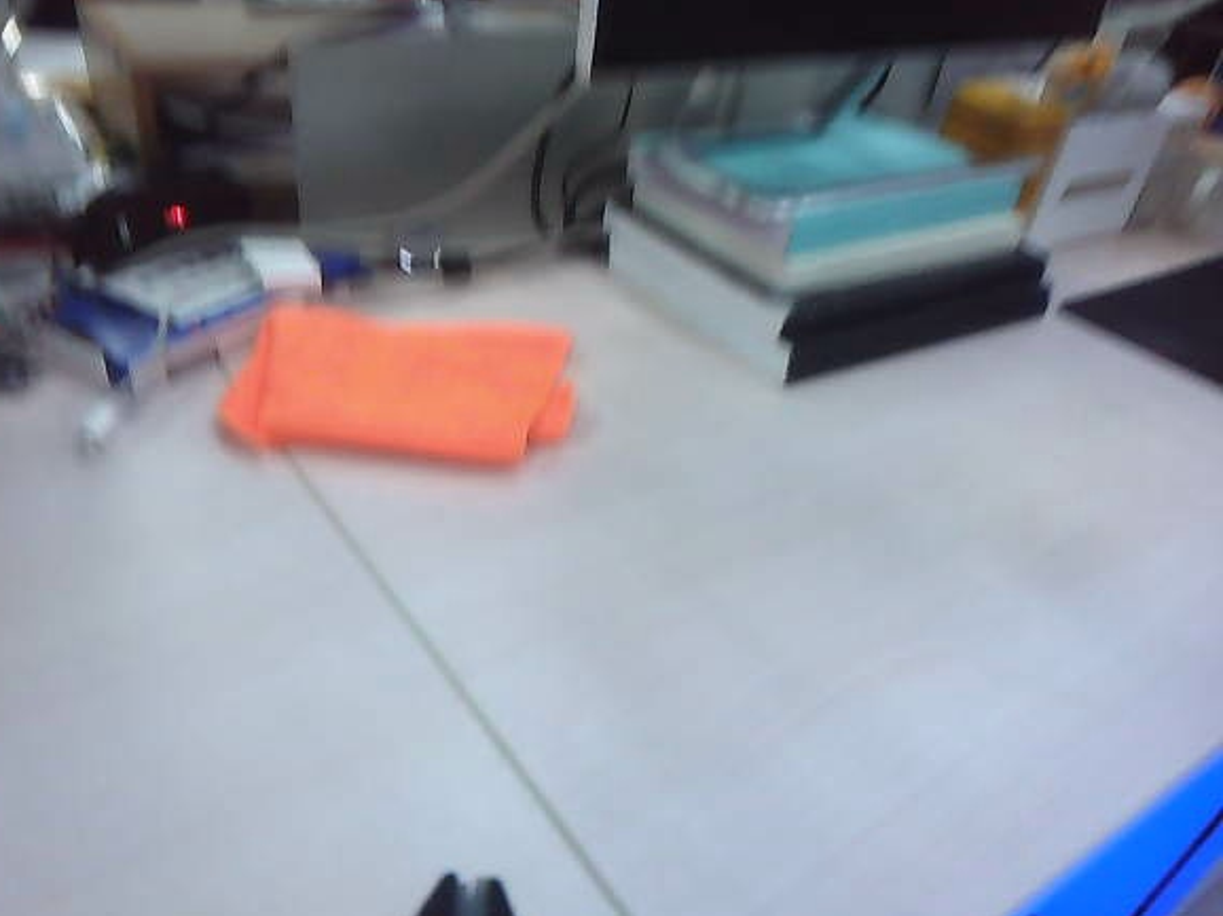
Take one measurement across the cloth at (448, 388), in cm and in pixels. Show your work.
Actual size ≈ 19.6 cm
Endpoints: (238, 375), (571, 396)
Size in the image = √((571 - 238)² + (396 - 375)²) = 334 px
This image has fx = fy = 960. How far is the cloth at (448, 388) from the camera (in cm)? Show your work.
Depth = focal length × actual size / size in the image = 960 × 19.6 / 334 = 56.3 cm
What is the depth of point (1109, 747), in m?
0.42
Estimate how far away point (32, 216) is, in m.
0.62
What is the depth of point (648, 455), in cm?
56.9
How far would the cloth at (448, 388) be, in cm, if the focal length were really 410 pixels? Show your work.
Depth = focal length × actual size / size in the image = 410 × 19.6 / 334 = 24.1 cm
